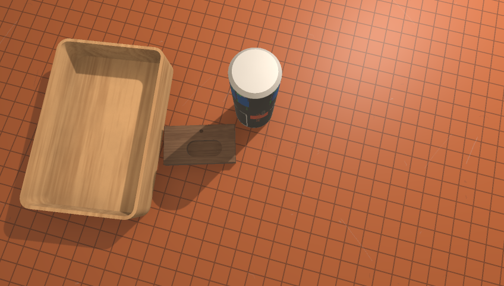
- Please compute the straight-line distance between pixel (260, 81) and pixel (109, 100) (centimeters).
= 25.2
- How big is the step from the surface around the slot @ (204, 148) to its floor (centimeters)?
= 0.7
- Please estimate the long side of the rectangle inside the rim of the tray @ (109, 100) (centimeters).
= 21.5
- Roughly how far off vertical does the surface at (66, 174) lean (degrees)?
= 90
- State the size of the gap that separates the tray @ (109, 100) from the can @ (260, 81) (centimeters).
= 9.9
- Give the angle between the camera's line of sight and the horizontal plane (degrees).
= 80
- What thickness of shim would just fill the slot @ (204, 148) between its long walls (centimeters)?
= 2.3
